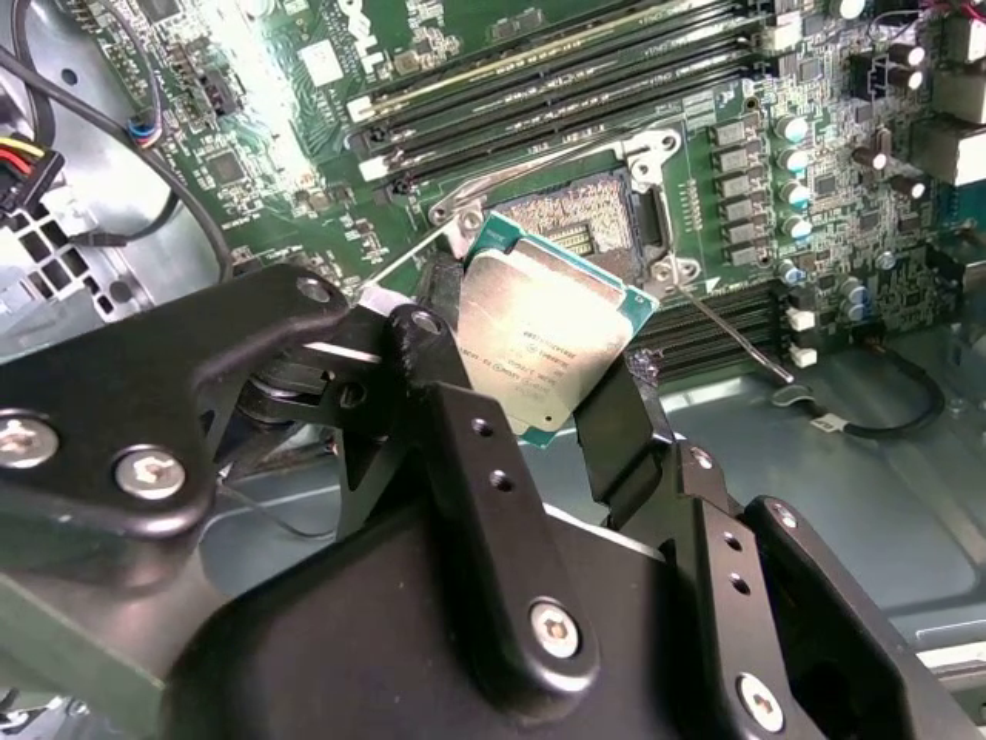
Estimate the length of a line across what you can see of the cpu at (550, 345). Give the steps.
True span ≈ 4.0 cm
Endpoints: (461, 295), (602, 375)
Span in pixels = √((602 - 461)² + (375 - 295)²) = 162 px
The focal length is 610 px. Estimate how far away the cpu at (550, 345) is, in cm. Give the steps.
Depth = focal length × true span / span in pixels = 610 × 4.0 / 162 = 15.1 cm
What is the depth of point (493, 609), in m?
0.063
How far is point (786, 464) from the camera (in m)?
0.247
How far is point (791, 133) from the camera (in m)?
0.229
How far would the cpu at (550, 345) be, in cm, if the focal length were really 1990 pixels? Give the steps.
Depth = focal length × true span / span in pixels = 1990 × 4.0 / 162 = 49.1 cm
